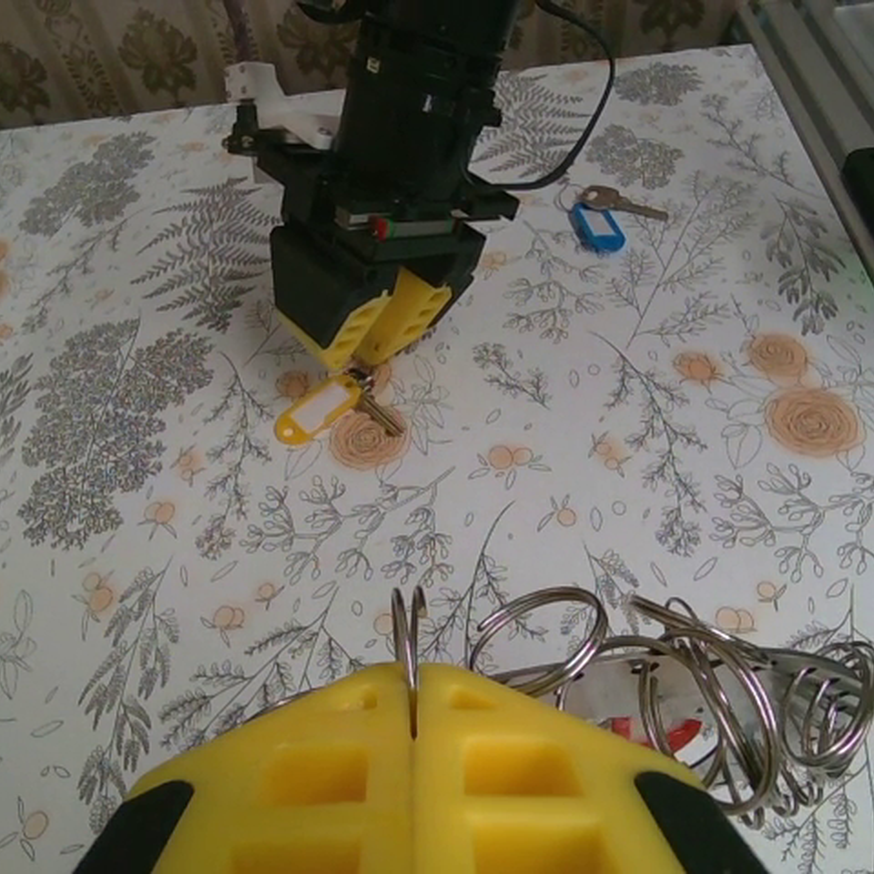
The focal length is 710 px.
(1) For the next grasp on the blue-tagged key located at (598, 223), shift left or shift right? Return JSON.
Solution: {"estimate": "right"}
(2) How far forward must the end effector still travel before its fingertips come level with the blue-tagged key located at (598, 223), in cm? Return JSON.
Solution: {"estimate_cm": 35.9}
